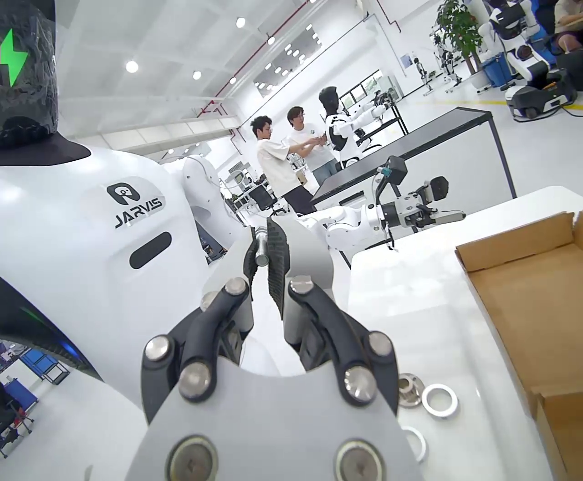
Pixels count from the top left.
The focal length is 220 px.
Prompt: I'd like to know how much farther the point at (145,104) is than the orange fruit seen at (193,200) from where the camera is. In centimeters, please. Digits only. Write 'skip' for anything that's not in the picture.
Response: skip

Prompt: Estimate the distance that separates the point at (149,290) and the small metal pin seen at (261,247). In centimeters, please. Digits only. Write 'skip' for anything that's not in the picture.
Response: 23.3

Prompt: What's the distance from my viewpoint to the point at (33,172)? In centimeters, please. Digits only.
Response: 22.9

Prompt: Compared with the bushing seen at (406,395), is the point at (419,23) closer to the camera? Write 'skip' for anything that's not in the picture.
Response: no

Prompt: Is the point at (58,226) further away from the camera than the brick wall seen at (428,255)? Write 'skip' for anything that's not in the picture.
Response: skip

